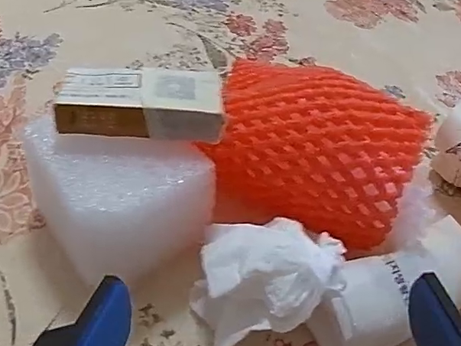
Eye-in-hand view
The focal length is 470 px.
Question: Okay, and how long is the small carton at (x=160, y=104)? (Unit: cm) Digits only.
Answer: 6.7

Question: what's the real distance the white foam block at (x=121, y=204) to the small carton at (x=160, y=104)
(Unit: cm) Digits only.
Answer: 4.2

